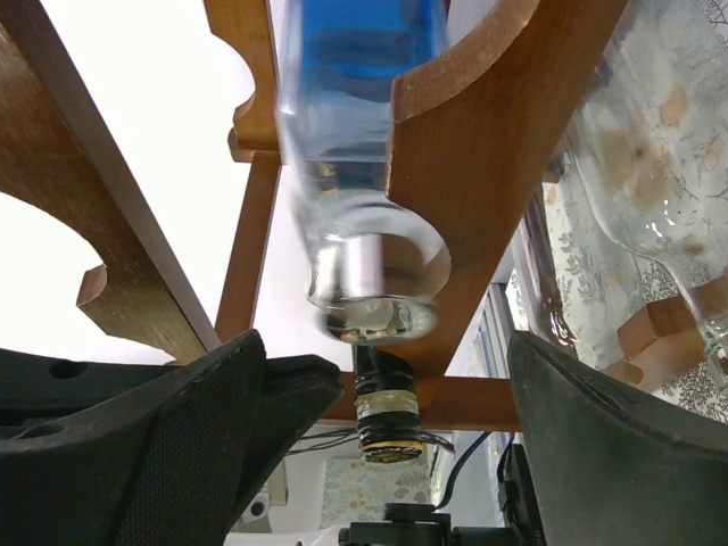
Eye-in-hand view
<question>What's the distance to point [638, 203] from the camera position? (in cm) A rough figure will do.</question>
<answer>Around 26 cm</answer>
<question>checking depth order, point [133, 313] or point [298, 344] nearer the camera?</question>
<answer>Point [133, 313]</answer>
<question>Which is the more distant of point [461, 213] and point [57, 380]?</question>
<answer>Point [57, 380]</answer>
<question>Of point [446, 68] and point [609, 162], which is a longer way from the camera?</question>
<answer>Point [609, 162]</answer>
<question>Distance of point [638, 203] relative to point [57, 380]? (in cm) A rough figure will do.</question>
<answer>Around 28 cm</answer>
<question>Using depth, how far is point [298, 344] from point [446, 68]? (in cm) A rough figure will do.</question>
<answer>Around 62 cm</answer>
